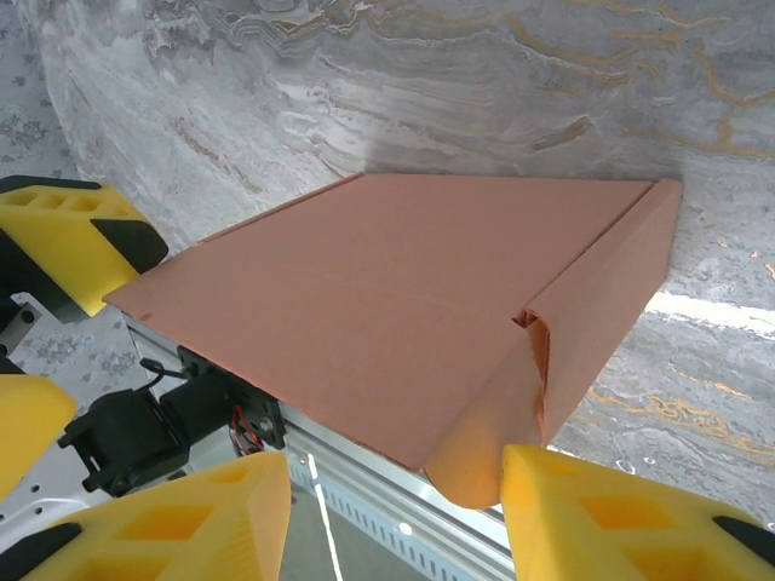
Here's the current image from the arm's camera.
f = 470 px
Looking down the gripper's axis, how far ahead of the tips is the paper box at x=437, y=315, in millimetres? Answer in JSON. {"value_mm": 30}
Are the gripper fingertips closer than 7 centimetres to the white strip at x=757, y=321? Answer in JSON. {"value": false}
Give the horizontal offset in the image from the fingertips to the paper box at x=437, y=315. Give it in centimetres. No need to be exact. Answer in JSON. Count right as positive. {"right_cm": 1}
